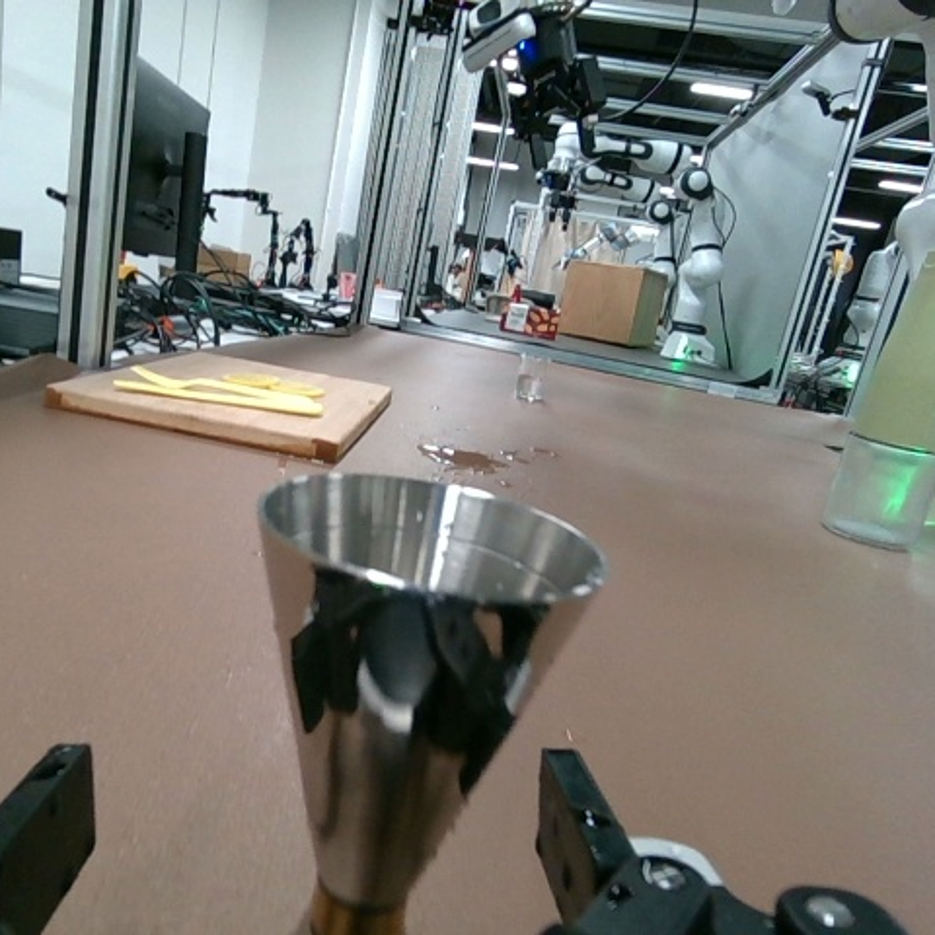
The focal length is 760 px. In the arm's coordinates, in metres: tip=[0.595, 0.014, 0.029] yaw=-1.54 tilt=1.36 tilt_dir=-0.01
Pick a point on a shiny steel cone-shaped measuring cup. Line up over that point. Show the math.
Shiny steel cone-shaped measuring cup: at (410, 680)
Where the gripper would land: (299, 895)
Offset right in the image ≈ 0.009 m
Offset up in the image ≈ -0.047 m, after correcting for the viewing angle (in raw pixels, the point is above the landing spot)
Image right, in the arm's axes = (cos(yaw), sin(yaw)) = (cos(-1.54), sin(-1.54)) = (0.031, -1.000)
Image up, in the arm's axes = (-sin(yaw), cos(yaw)) = (1.000, 0.031)
Move = offset right × image right + offset up × image up = 0.009 × (0.031, -1.000) + (-0.047) × (1.000, 0.031) = (-0.047, -0.010) m
Target = tip + move = (0.595, 0.014) + (-0.047, -0.010) = (0.548, 0.004) m
Distance to move = √((-0.047)² + (-0.010)²) = 0.048 m
Lined up before moving (within 0.02 m)? 0.048 ≥ 0.02, so no
